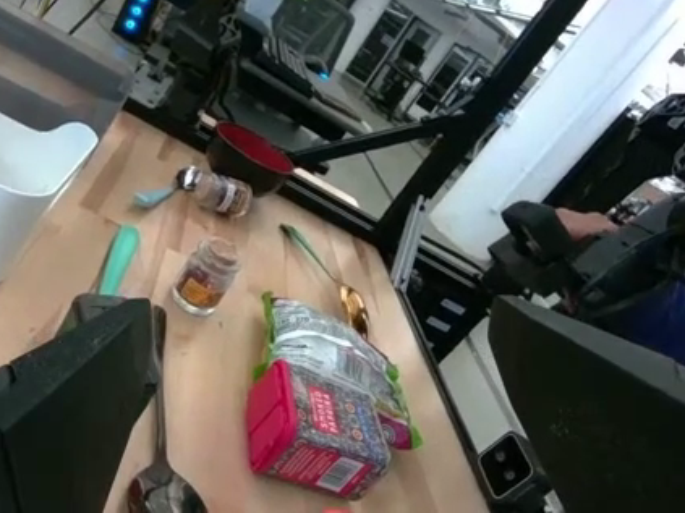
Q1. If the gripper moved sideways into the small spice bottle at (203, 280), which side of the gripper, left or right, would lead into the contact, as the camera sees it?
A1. left

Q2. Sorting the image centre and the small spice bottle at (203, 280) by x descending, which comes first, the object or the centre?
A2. the centre

